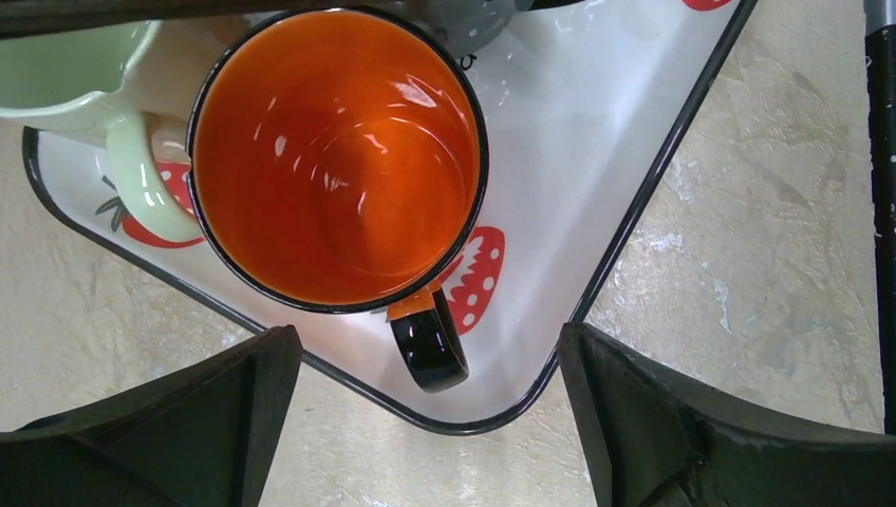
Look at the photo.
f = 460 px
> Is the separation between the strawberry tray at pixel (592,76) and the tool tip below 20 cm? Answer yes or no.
Yes.
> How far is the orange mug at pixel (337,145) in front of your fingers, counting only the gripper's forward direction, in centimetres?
8.1
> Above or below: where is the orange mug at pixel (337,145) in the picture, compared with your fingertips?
Above.
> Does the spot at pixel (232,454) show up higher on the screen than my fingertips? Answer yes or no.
No.
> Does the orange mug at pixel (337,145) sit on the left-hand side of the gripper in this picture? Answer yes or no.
Yes.
